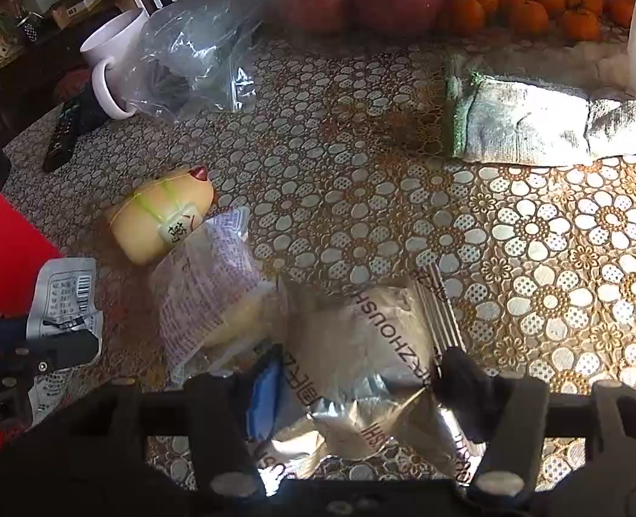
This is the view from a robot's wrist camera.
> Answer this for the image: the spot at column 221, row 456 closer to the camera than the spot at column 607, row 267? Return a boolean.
True
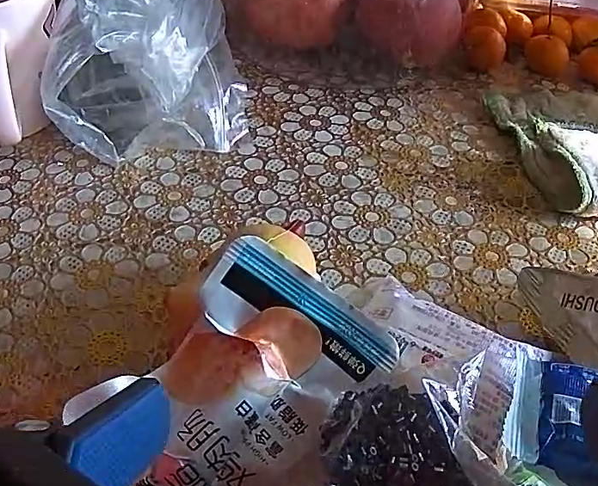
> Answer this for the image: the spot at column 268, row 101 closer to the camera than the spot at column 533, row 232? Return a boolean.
False
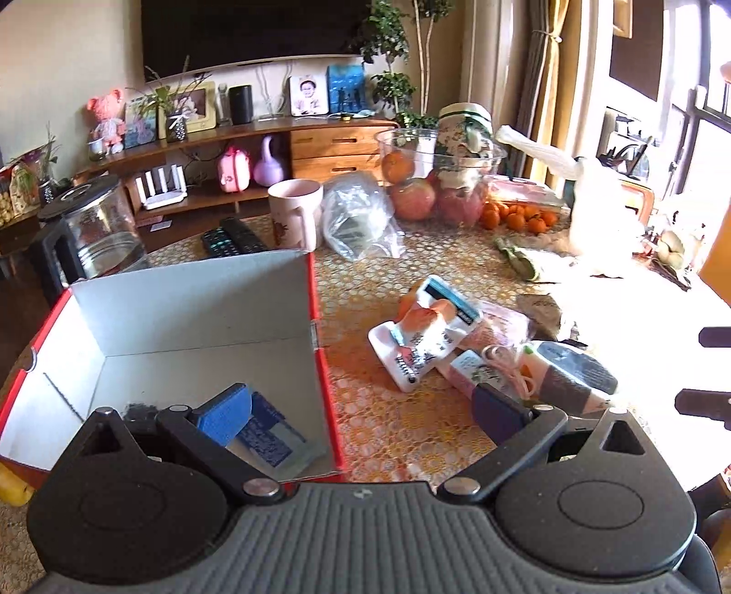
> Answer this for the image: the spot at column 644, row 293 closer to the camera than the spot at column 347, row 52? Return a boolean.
True
